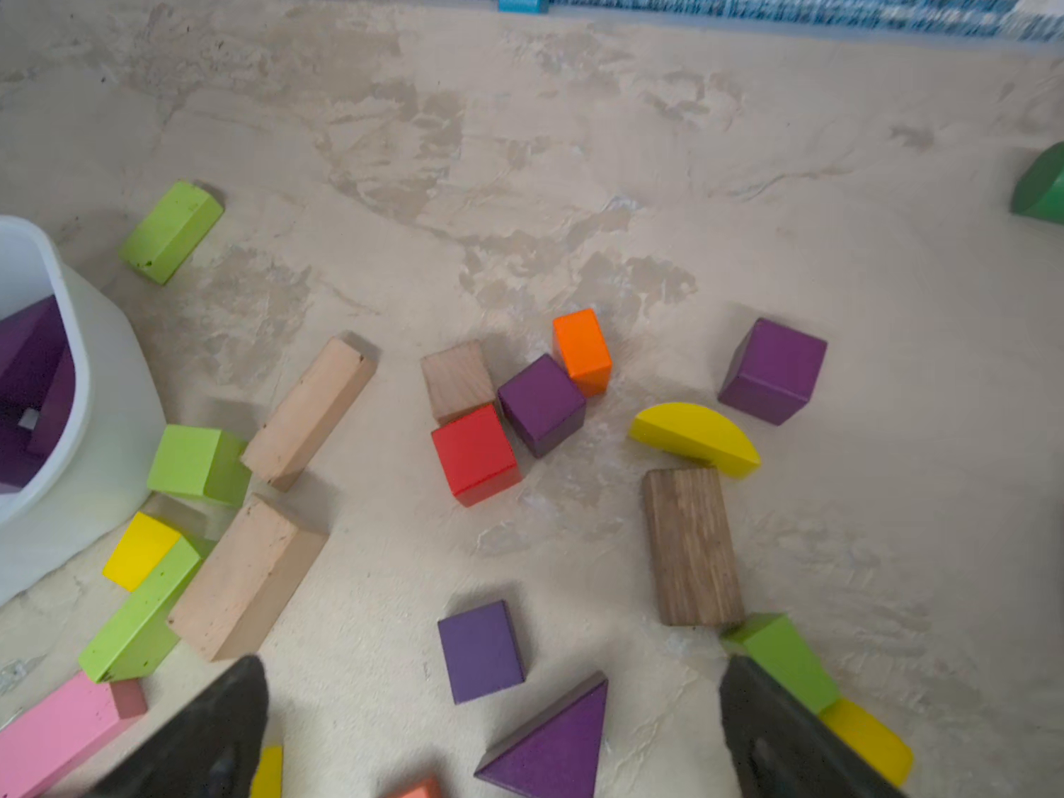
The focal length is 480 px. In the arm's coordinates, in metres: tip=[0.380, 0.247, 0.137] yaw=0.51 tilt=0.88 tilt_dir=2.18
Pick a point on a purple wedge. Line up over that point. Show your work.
Purple wedge: pixel (551, 751)
Spot straight below the gripper: (532, 668)
Error right in the picture ≈ 0.007 m
Error up in the picture ≈ -0.024 m
Picture right, in the arm's axes = (cos(yaw), sin(yaw)) = (cos(0.51), sin(0.51)) = (0.873, 0.488)
Picture up, in the arm's axes = (-sin(yaw), cos(yaw)) = (-0.488, 0.873)
Move = error right × picture right + error up × picture up = 0.007 × (0.873, 0.488) + (-0.024) × (-0.488, 0.873) = (0.018, -0.018) m
Goal = tip + move = (0.380, 0.247) + (0.018, -0.018) = (0.398, 0.229) m
Length of the move = √(0.018² + (-0.018)²) = 0.025 m
Lined up already (within 0.02 m)? 0.025 ≥ 0.02, so no
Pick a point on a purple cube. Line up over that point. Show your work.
Purple cube: pixel (479, 652)
Spot straight below the gripper: (532, 668)
Error right in the picture ≈ -0.021 m
Error up in the picture ≈ 0.006 m
Picture right, in the arm's axes = (cos(yaw), sin(yaw)) = (cos(0.51), sin(0.51)) = (0.873, 0.488)
Picture up, in the arm's axes = (-sin(yaw), cos(yaw)) = (-0.488, 0.873)
Move = error right × picture right + error up × picture up = -0.021 × (0.873, 0.488) + 0.006 × (-0.488, 0.873) = (-0.021, -0.005) m
Goal = tip + move = (0.380, 0.247) + (-0.021, -0.005) = (0.359, 0.242) m
Length of the move = √((-0.021)² + (-0.005)²) = 0.022 m
Lined up already (within 0.02 m)? 0.022 ≥ 0.02, so no
